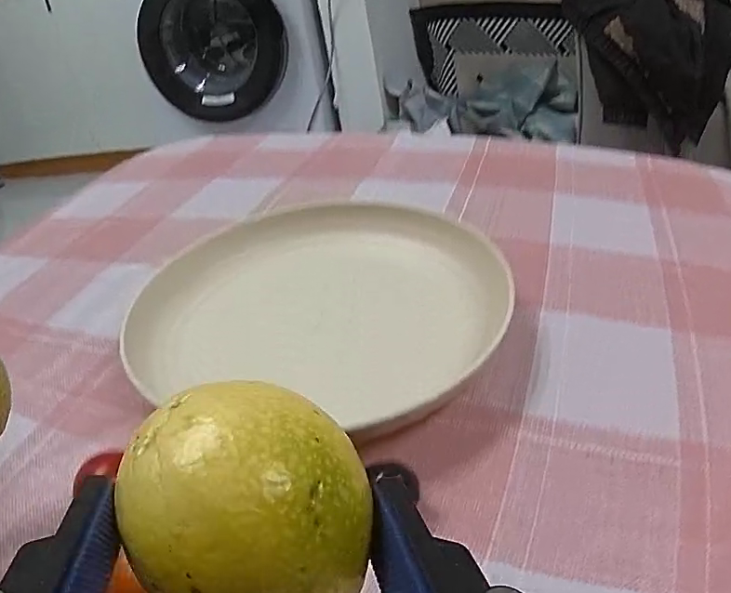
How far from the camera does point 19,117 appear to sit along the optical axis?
202.8 cm

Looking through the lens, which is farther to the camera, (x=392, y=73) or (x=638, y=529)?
(x=392, y=73)

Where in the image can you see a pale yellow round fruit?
(244, 507)

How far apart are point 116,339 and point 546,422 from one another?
0.244m

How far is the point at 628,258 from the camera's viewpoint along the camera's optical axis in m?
0.337

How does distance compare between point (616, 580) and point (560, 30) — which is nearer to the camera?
point (616, 580)

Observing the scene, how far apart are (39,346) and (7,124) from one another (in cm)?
235.6

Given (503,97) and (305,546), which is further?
(503,97)

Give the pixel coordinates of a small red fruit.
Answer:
[99,468]

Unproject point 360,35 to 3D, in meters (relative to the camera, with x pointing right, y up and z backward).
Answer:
(0.015, 0.706, -1.440)

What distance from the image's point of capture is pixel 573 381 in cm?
25.5

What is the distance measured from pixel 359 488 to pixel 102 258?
14.63 inches

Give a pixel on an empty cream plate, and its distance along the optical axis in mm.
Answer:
(318, 316), 310 mm

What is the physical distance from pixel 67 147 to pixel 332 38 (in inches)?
49.49

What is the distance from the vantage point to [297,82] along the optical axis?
5.066 ft

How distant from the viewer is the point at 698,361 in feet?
0.841

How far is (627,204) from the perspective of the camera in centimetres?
39.7

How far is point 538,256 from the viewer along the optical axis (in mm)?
348

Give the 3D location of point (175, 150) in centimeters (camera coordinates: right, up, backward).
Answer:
(-21.3, 17.4, -62.0)

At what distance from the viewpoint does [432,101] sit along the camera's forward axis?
1.594 metres
